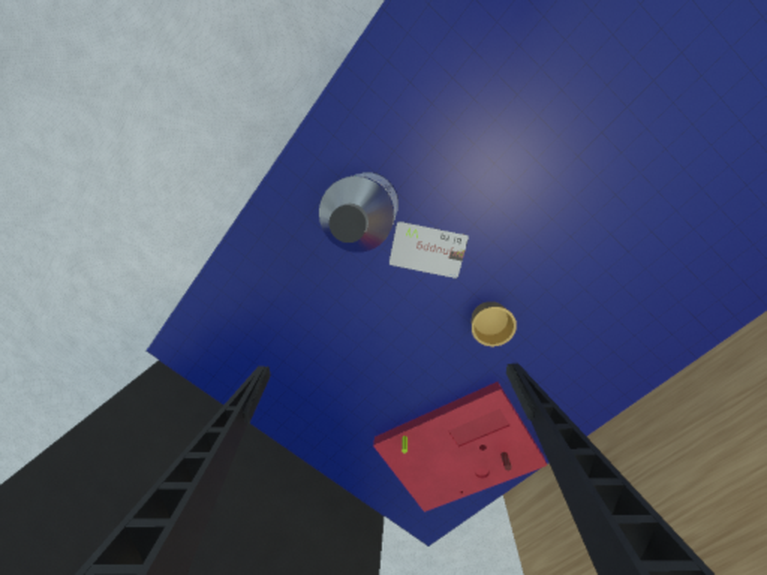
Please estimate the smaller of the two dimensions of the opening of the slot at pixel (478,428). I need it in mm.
32
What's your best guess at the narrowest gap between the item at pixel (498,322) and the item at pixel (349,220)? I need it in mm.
148
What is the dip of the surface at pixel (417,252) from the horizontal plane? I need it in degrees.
0
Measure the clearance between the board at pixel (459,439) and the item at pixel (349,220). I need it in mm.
257
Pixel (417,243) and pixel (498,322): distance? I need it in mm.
143
